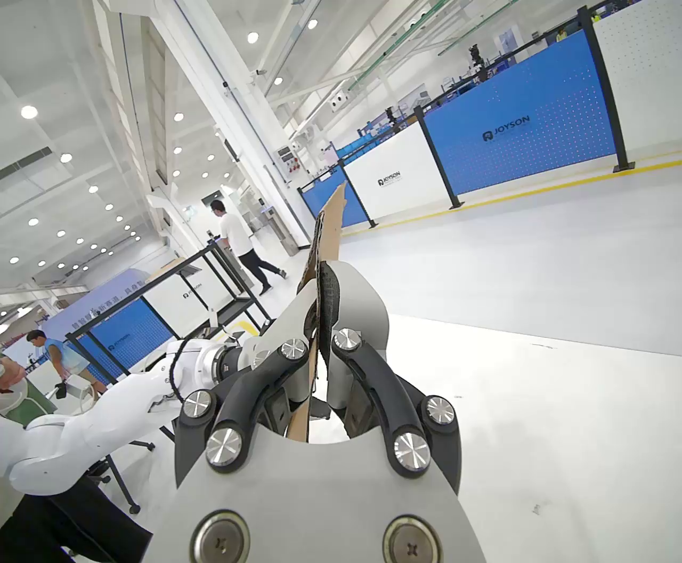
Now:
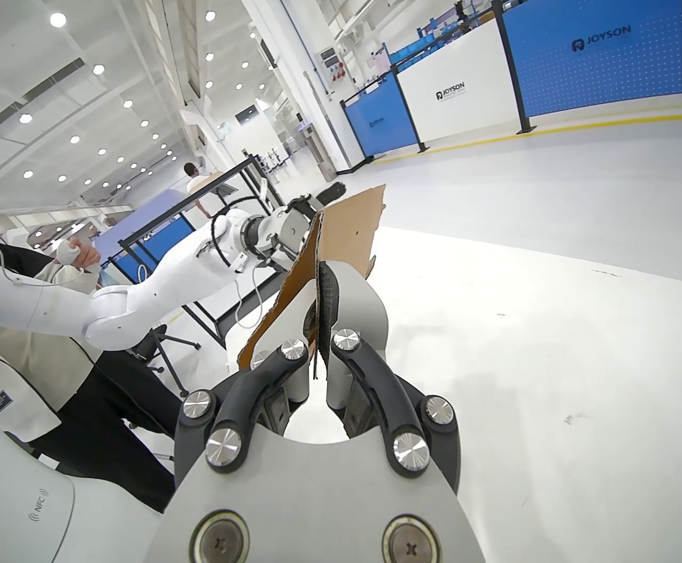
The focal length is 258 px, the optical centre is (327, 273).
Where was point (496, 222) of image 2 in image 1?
[447, 286]
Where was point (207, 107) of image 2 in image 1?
[174, 193]
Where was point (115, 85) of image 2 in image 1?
[82, 172]
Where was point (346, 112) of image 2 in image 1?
[303, 197]
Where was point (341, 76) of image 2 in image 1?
[296, 168]
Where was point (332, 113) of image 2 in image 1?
[291, 198]
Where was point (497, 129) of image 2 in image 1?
[433, 206]
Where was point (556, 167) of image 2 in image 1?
[488, 234]
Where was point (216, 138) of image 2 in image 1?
[181, 220]
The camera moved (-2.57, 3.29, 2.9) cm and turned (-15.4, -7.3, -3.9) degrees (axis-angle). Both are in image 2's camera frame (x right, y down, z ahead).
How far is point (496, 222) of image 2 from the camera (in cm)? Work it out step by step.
Same point in image 1: (447, 286)
Lens distortion: too large to triangulate
Estimated depth ≈ 161.0 cm
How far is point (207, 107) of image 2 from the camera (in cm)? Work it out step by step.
Same point in image 1: (174, 193)
Lens distortion: small
Corrected for the turn = (174, 193) rotated by (15.4, 7.3, 3.9) degrees = (207, 106)
Shift in y = 106 − 107 = -1 px, too small to triangulate
Estimated depth ≈ 485.1 cm
